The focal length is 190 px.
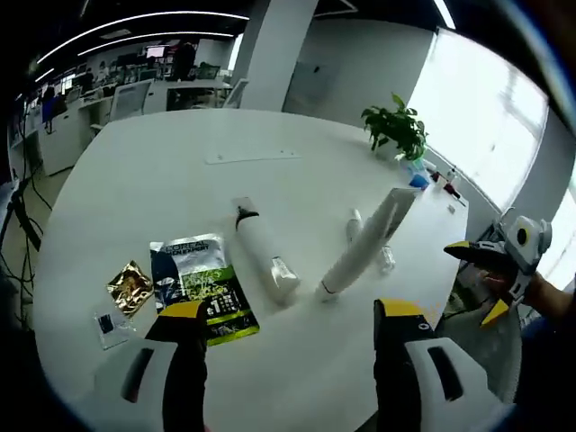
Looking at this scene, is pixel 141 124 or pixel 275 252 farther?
pixel 141 124

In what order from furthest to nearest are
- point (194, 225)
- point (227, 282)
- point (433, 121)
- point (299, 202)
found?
1. point (433, 121)
2. point (299, 202)
3. point (194, 225)
4. point (227, 282)

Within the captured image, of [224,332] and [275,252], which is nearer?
[224,332]

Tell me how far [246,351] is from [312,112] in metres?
3.607

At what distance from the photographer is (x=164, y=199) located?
300 millimetres

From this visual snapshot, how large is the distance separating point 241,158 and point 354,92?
279.3 centimetres

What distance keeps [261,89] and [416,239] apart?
2875mm

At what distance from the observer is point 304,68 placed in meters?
2.913

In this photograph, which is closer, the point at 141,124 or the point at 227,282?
the point at 227,282

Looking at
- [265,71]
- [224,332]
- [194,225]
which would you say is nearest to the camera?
[224,332]

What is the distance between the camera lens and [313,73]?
2800 millimetres

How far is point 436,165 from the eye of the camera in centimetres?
174.9

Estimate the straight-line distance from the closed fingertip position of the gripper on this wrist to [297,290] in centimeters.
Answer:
13.9

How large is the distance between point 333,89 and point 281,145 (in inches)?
111.87

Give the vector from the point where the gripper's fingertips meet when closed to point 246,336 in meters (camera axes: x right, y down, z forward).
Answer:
(-0.051, 0.090, 0.062)

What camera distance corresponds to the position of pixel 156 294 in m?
0.179

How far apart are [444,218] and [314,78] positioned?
11.028 feet

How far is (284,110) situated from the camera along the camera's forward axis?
11.863 ft

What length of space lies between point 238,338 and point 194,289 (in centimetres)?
8.2

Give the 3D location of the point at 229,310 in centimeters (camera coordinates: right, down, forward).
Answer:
(-7.5, 11.5, 20.2)

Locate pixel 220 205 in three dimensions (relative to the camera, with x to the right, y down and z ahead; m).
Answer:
(-0.130, -0.019, 0.332)

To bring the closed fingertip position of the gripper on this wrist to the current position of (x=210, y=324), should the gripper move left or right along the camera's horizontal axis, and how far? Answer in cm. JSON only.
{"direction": "left", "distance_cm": 9.3}

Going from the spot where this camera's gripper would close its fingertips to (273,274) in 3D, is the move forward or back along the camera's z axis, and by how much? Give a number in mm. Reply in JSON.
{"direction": "forward", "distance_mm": 96}

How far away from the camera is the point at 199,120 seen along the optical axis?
0.648 m

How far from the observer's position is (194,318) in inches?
3.15

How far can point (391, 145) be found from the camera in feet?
2.691

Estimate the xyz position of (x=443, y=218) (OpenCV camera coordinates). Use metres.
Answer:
(0.643, 0.009, 0.623)
